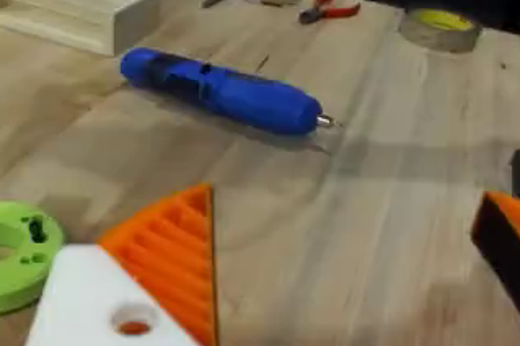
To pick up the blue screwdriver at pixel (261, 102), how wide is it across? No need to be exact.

4 centimetres

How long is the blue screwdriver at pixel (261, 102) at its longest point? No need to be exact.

22 centimetres

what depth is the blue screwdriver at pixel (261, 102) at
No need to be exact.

54 centimetres

